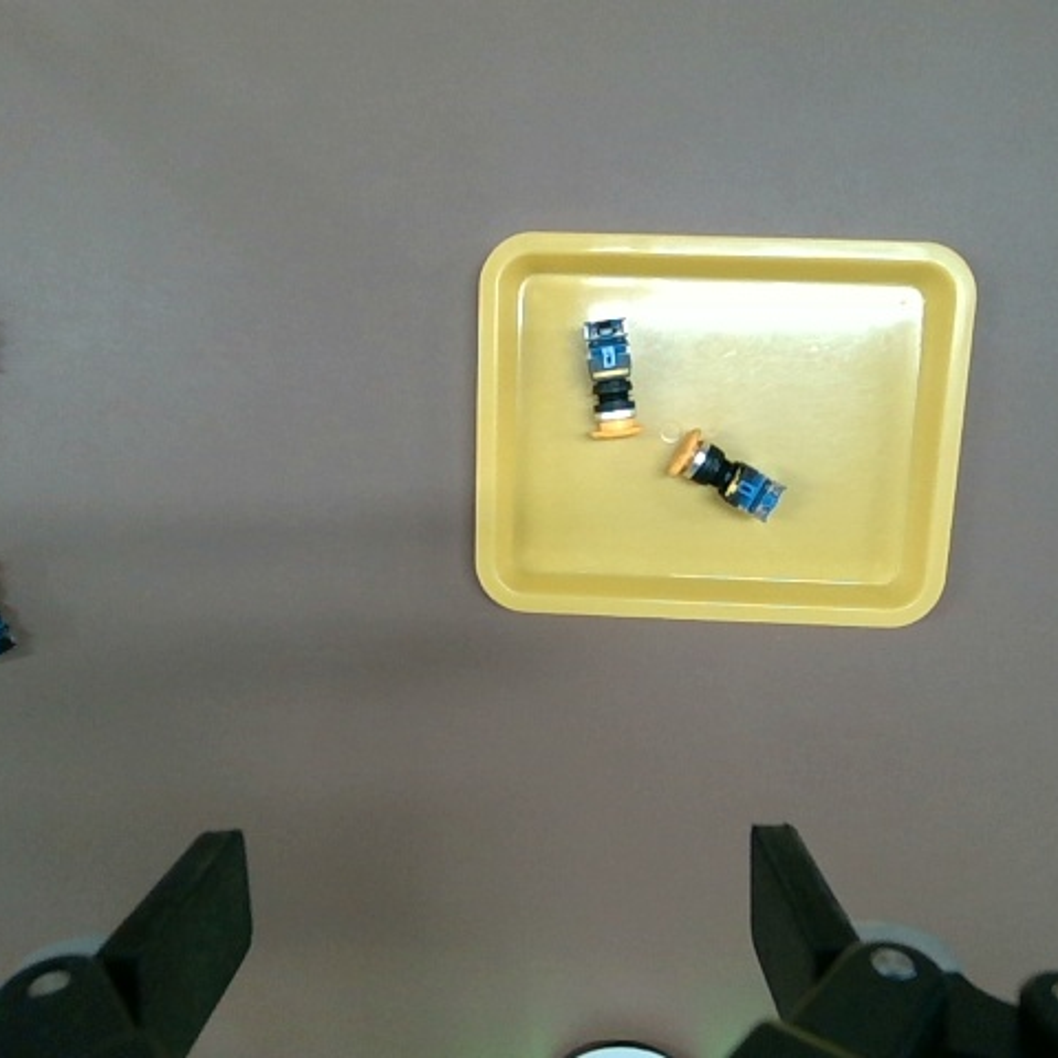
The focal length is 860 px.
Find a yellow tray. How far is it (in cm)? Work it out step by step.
Position in the image: (812, 353)
Edge pixels: (478, 421), (959, 436)
Apparent size = √((959 − 478)² + (436 − 421)²) = 481 px
Physical size ≈ 33.3 cm
Distance = focal length × physical size ÷ apparent size = 860 × 33.3 ÷ 481 = 59.5 cm
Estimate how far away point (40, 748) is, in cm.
68.7
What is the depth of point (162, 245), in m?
0.61
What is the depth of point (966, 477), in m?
0.61
